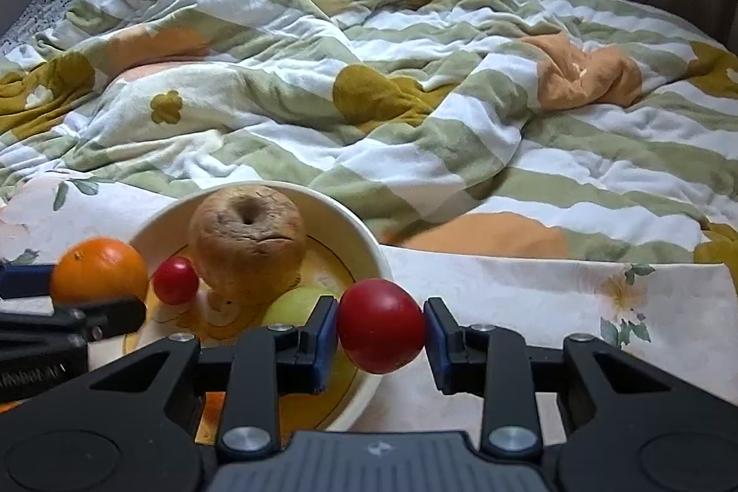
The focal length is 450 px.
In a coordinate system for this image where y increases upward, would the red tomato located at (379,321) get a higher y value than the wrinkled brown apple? no
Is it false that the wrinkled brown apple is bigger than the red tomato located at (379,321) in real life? no
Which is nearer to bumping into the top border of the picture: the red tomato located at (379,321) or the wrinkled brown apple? the wrinkled brown apple
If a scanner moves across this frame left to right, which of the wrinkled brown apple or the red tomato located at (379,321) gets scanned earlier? the wrinkled brown apple
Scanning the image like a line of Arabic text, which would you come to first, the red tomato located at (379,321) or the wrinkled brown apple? the red tomato
